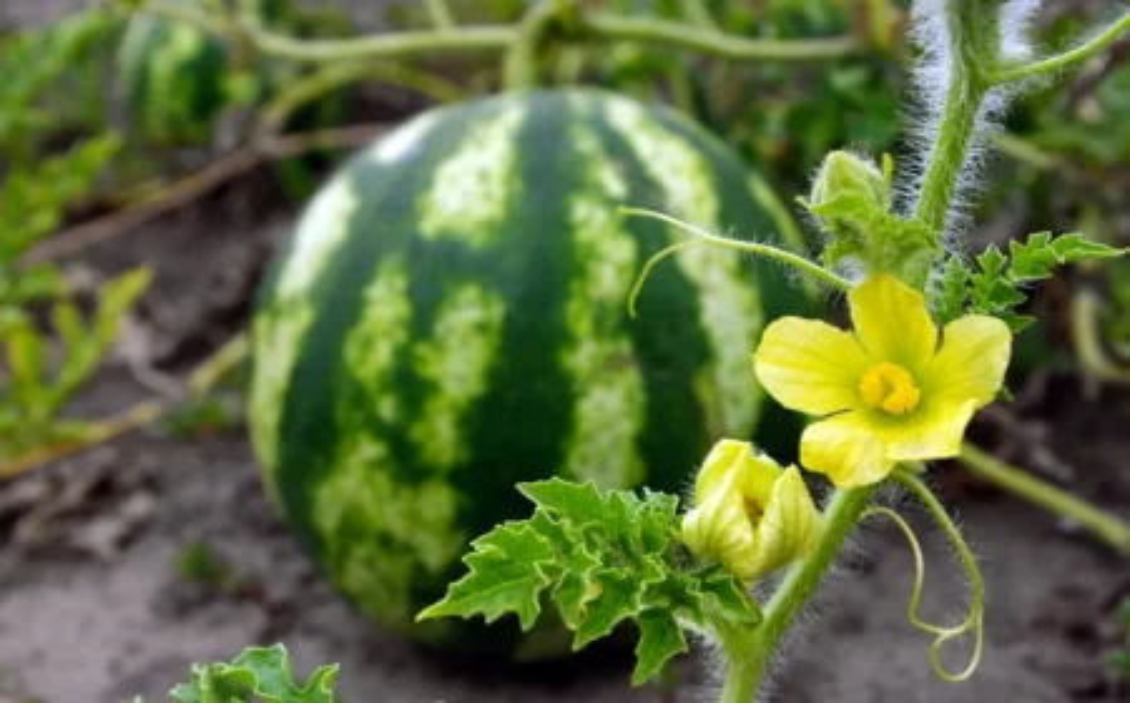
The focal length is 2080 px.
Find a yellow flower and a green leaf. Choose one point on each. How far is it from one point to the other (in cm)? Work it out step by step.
Yellow flower: pixel (882, 380), depth ≈ 30.8 cm
Green leaf: pixel (596, 571), depth ≈ 31.1 cm
Offset in the image plane ≈ 5.1 cm
Depth offset = 31.1 - 30.8 = 0.3 cm
Straight-line distance = sqrt(offset in the image plane^2 + depth offset^2) = sqrt(5.1^2 + 0.3^2) = 5.1 cm
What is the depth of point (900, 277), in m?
0.311
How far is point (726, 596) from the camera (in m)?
0.312
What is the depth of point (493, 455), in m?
0.462
